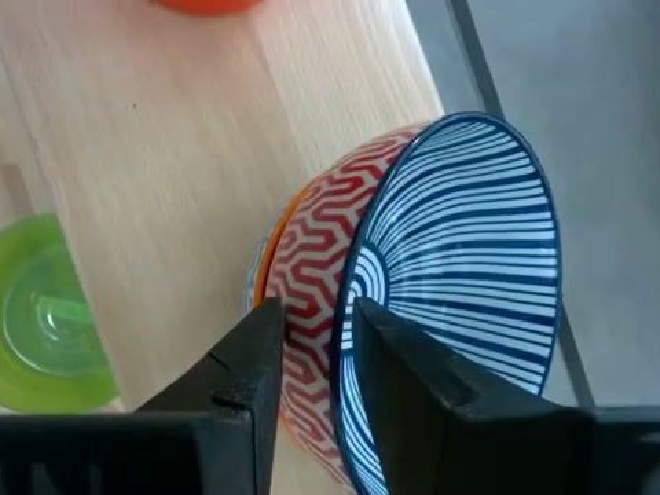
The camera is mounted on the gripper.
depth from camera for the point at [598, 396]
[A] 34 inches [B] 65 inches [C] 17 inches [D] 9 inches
[B] 65 inches
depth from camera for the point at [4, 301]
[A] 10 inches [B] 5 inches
[A] 10 inches
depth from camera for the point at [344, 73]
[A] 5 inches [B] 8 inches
[B] 8 inches
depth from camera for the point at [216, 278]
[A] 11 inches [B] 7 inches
[B] 7 inches
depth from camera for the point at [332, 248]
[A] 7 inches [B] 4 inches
[B] 4 inches
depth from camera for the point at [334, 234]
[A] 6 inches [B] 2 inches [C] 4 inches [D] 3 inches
[C] 4 inches
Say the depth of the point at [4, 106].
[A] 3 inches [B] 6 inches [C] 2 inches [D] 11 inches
[D] 11 inches
